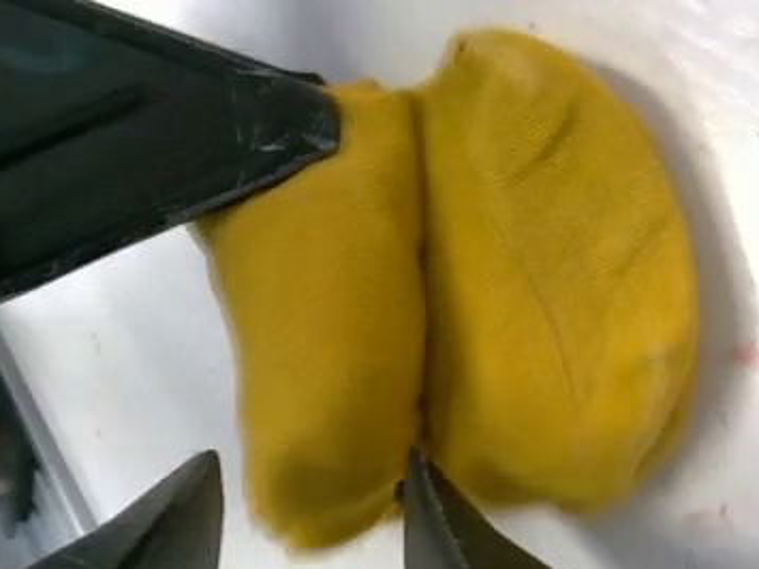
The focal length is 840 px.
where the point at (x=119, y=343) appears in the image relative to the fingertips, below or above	Above.
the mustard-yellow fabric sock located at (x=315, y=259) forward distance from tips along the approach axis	34 mm.
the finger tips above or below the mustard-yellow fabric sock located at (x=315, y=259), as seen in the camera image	Below.
